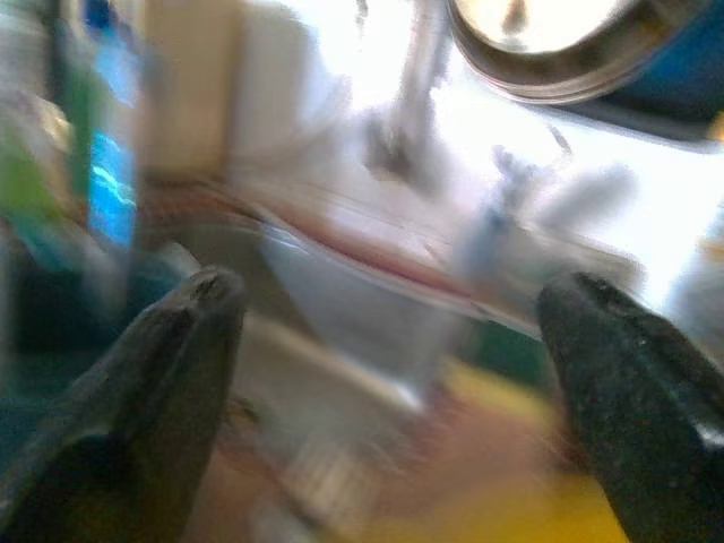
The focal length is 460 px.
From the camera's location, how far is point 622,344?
0.233 feet

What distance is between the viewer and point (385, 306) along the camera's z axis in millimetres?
539

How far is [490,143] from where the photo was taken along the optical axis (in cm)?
53.9

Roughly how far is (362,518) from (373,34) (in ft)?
1.843

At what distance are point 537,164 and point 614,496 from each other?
16.40 inches

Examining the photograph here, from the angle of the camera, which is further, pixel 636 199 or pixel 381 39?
pixel 381 39

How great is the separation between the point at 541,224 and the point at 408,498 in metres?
0.393

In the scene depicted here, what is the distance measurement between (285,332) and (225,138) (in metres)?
0.325

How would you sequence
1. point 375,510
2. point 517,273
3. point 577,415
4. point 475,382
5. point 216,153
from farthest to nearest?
point 216,153
point 517,273
point 475,382
point 375,510
point 577,415

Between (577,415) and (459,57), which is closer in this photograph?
(577,415)

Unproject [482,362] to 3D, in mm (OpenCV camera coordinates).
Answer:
(85, 68, 326)

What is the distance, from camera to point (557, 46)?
0.419 m

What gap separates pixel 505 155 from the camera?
450 mm

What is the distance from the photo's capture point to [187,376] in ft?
0.225

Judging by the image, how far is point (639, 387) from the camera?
0.221 ft

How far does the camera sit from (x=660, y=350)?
2.62 inches

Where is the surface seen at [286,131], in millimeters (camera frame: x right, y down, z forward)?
(-114, -201, 672)

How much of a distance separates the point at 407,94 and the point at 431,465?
1.435ft

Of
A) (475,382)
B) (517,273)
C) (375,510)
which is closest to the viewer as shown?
(375,510)

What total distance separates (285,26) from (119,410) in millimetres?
696

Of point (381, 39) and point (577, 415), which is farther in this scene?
point (381, 39)

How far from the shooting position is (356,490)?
0.218 meters

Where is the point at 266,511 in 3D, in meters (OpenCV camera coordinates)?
(-0.042, 0.106, 0.197)
